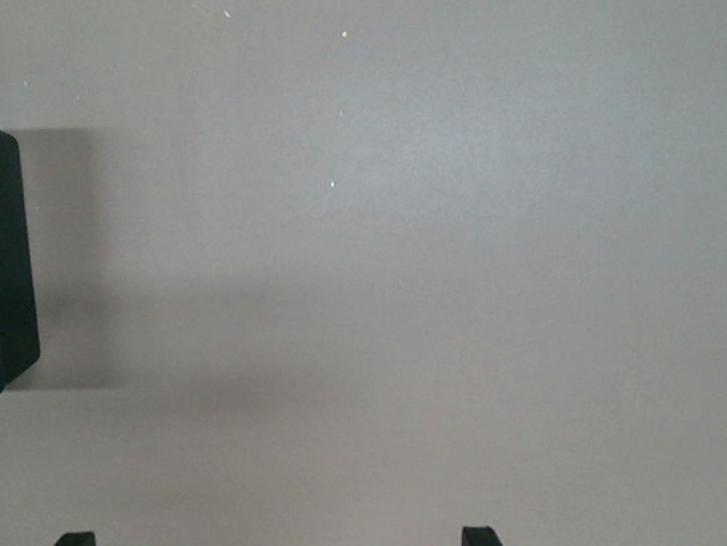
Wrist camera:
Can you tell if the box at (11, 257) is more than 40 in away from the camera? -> No
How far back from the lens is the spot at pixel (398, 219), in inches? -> 23.3 in
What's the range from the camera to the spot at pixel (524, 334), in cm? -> 61.0 cm
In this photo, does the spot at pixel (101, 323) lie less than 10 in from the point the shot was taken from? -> No
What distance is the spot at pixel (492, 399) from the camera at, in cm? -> 61.5 cm
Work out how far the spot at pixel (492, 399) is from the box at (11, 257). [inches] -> 18.6 in
